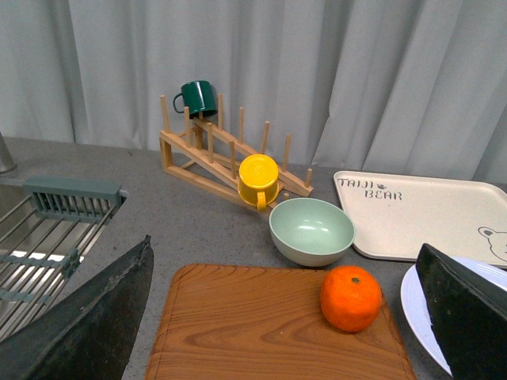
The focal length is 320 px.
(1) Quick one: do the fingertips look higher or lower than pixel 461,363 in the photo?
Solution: higher
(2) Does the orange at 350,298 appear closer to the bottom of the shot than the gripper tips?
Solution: yes
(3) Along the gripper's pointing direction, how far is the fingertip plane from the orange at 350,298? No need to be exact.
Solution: 7 inches
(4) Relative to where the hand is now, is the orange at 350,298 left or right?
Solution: right
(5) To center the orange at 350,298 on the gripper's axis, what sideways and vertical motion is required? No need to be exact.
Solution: 4 inches right; 9 inches down
